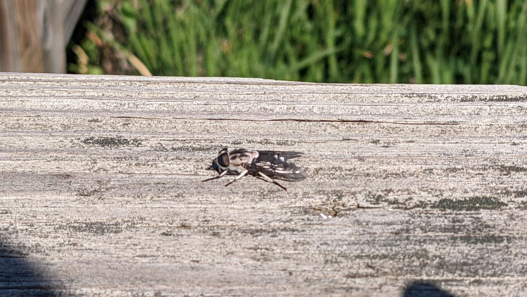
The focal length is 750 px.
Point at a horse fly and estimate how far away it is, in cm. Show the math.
Location: (257, 166)
Edge pixels: (213, 163), (306, 174)
Apparent size = sqrt((306 - 213)^2 + (174 - 163)^2) = 94 px
Physical size: about 2.2 cm
Depth = focal length * physical size / apparent size = 750 * 2.2 / 94 = 17.6 cm
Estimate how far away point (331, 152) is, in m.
0.174
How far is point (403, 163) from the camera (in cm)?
16.9
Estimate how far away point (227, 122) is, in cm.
18.6
